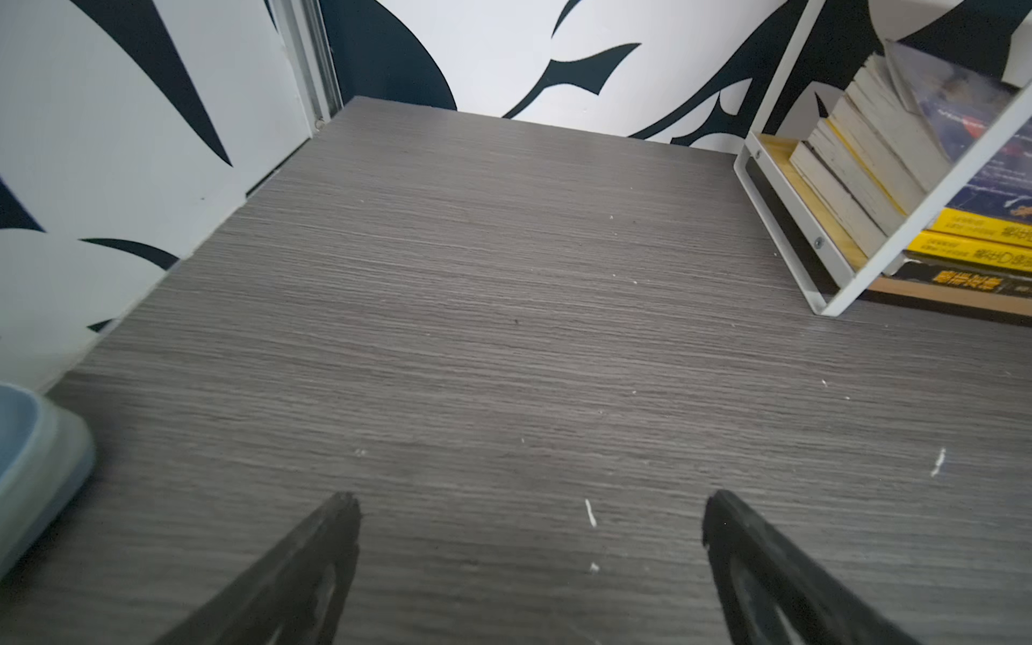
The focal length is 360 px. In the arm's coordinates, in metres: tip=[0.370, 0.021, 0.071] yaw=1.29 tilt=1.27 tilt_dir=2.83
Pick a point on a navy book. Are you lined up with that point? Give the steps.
Navy book: at (933, 81)
Going straight down, the gripper lands at: (510, 573)
Error right in the image ≈ 0.271 m
Error up in the image ≈ 0.240 m
Image right, in the arm's axes = (cos(yaw), sin(yaw)) = (cos(1.29), sin(1.29)) = (0.277, 0.961)
Image up, in the arm's axes = (-sin(yaw), cos(yaw)) = (-0.961, 0.277)
Move = error right * image right + error up * image up = 0.271 * (0.277, 0.961) + 0.240 * (-0.961, 0.277) = (-0.156, 0.327) m
New position = tip + move = (0.370, 0.021) + (-0.156, 0.327) = (0.214, 0.348) m
Length of the move = sqrt((-0.156)^2 + 0.327^2) = 0.362 m
Lined up (within 0.02 m)? 0.362 >= 0.02, so no
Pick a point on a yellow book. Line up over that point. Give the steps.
Yellow book: at (933, 243)
Going straight down, the gripper lands at: (510, 573)
Error right in the image ≈ 0.236 m
Error up in the image ≈ 0.139 m
Image right, in the arm's axes = (cos(yaw), sin(yaw)) = (cos(1.29), sin(1.29)) = (0.277, 0.961)
Image up, in the arm's axes = (-sin(yaw), cos(yaw)) = (-0.961, 0.277)
Move = error right * image right + error up * image up = 0.236 * (0.277, 0.961) + 0.139 * (-0.961, 0.277) = (-0.068, 0.265) m
New position = tip + move = (0.370, 0.021) + (-0.068, 0.265) = (0.302, 0.286) m
Length of the move = sqrt((-0.068)^2 + 0.265^2) = 0.274 m
Lined up before the move (within 0.02 m)? 0.274 >= 0.02, so no
